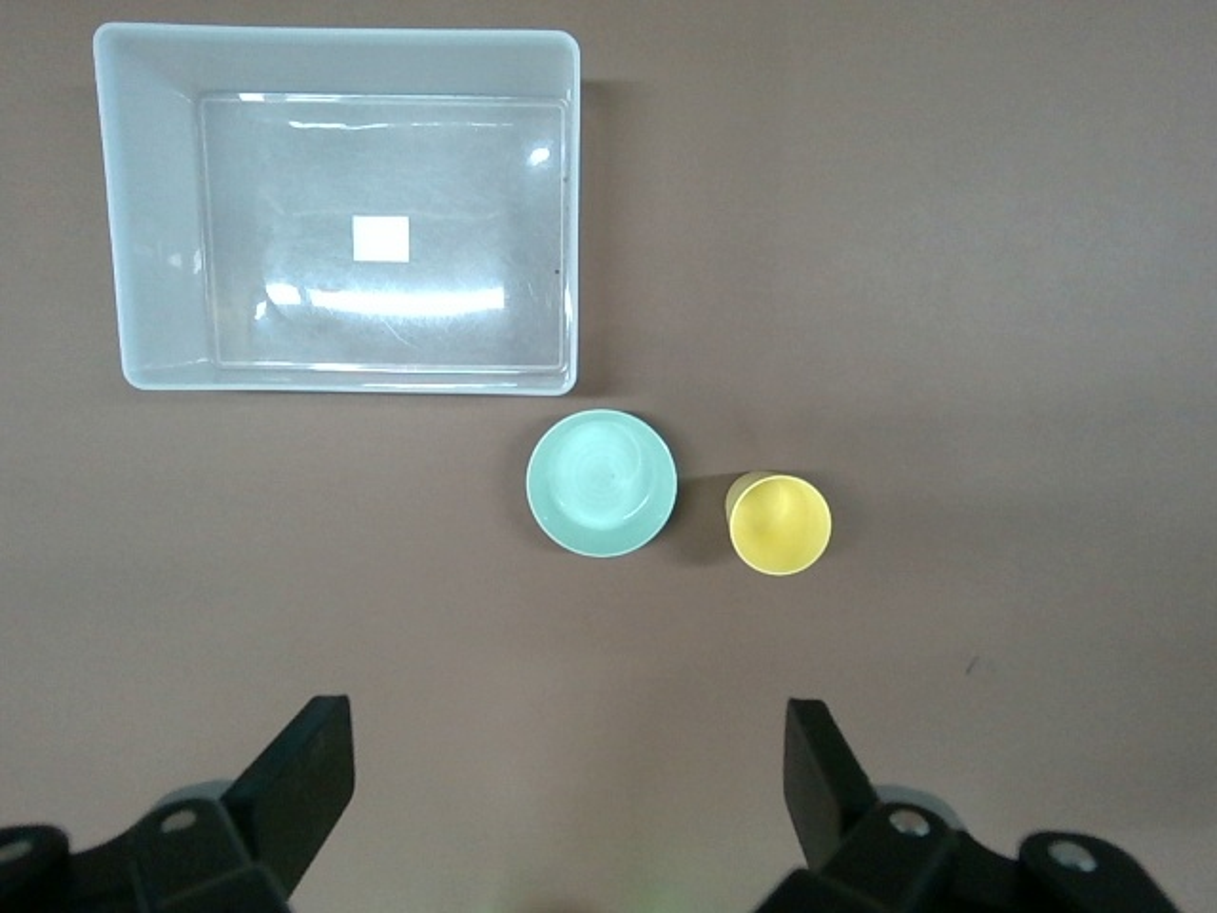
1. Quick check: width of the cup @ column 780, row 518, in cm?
7.6cm
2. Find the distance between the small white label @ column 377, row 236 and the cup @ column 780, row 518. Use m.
0.397m
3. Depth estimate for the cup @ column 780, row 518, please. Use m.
0.590m
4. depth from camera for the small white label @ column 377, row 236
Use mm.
596mm
